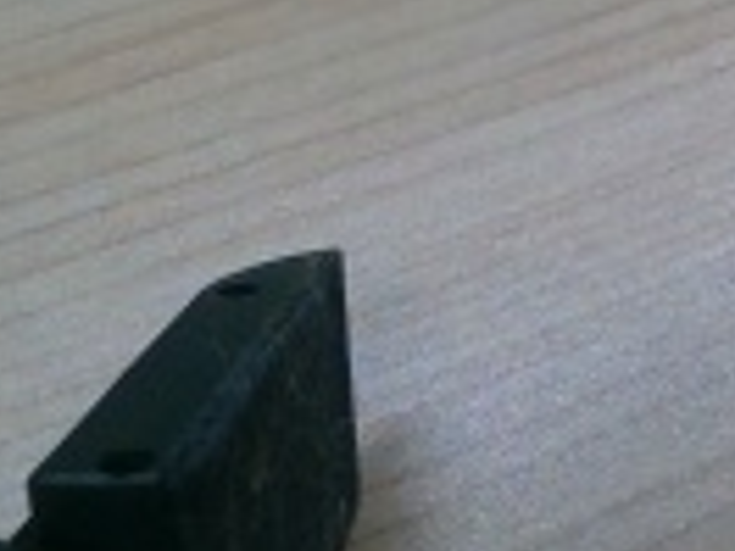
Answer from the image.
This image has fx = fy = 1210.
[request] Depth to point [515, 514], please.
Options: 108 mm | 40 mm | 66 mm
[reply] 108 mm
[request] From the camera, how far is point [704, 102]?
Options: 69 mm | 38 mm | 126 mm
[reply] 126 mm
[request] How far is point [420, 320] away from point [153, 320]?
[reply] 26 mm
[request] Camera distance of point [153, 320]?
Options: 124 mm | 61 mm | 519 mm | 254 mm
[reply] 124 mm
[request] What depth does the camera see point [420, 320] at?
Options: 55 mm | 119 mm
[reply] 119 mm
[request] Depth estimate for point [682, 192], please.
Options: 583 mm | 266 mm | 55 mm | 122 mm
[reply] 122 mm
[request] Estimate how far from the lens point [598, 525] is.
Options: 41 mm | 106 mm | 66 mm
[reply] 106 mm
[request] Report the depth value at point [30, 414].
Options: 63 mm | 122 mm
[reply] 122 mm
